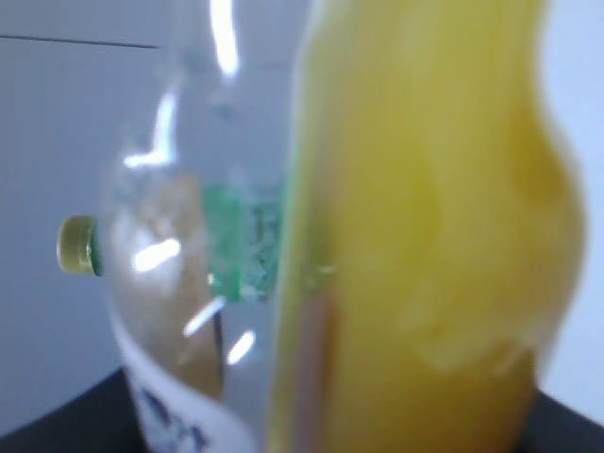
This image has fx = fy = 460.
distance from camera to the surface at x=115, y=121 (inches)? Around 12.6 inches.
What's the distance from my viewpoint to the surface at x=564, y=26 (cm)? I'd say 21.9 centimetres.
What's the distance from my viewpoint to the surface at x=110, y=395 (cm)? Close to 7.6 centimetres.
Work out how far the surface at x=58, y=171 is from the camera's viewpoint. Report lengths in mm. Roughly 330 millimetres.
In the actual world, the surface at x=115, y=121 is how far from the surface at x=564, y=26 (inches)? Looks like 10.7 inches.
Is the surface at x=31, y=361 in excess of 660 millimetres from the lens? no
